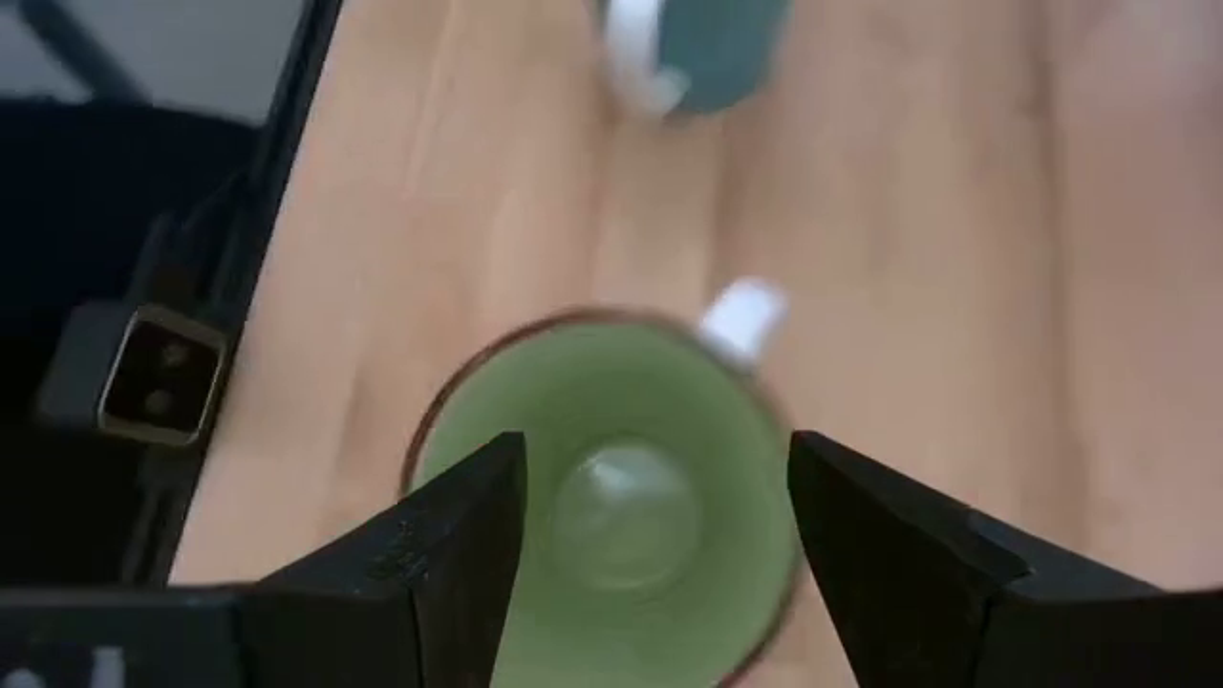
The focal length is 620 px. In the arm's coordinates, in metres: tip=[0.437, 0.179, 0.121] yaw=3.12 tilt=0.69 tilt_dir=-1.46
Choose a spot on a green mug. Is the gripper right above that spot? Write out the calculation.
Green mug: pixel (593, 388)
Going straight down, the gripper lands at: (671, 504)
Error right in the picture ≈ -0.017 m
Error up in the picture ≈ 0.020 m
Picture right, in the arm's axes = (cos(yaw), sin(yaw)) = (cos(3.12), sin(3.12)) = (-1.000, 0.022)
Picture up, in the arm's axes = (-sin(yaw), cos(yaw)) = (-0.022, -1.000)
Move = error right × picture right + error up × picture up = -0.017 × (-1.000, 0.022) + 0.020 × (-0.022, -1.000) = (0.017, -0.020) m
New position = tip + move = (0.437, 0.179) + (0.017, -0.020) = (0.454, 0.159) m
Length of the move = √(0.017² + (-0.020)²) = 0.026 m
Lined up (within 0.02 m)? 0.026 ≥ 0.02, so no
